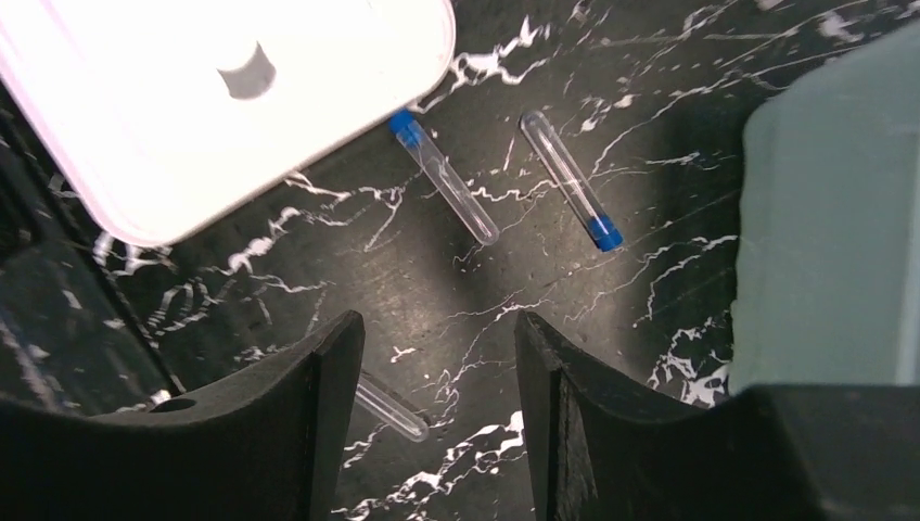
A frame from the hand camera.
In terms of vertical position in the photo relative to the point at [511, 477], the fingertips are further up.
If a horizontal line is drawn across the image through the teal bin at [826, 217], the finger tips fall below it.
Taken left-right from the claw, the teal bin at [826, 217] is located 14.2 cm right.
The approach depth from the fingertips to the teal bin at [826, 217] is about 3.9 cm.
